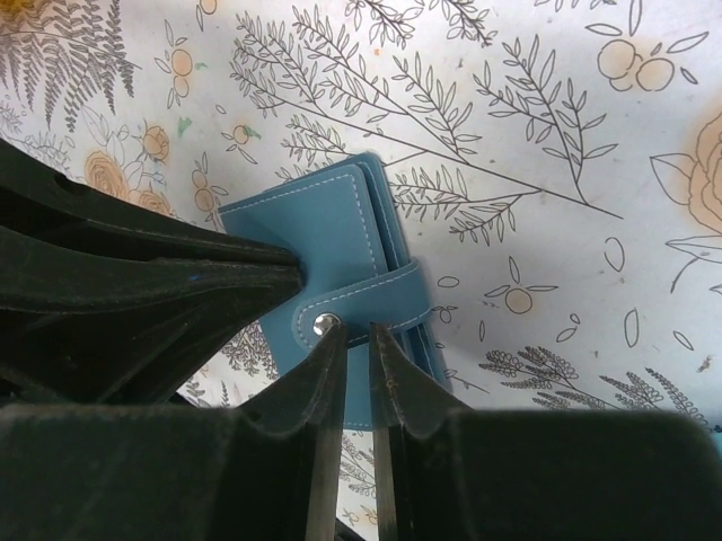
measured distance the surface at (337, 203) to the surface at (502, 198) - 56 mm
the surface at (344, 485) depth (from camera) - 231 mm
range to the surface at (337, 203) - 159 mm
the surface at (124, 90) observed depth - 218 mm
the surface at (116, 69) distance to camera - 216 mm
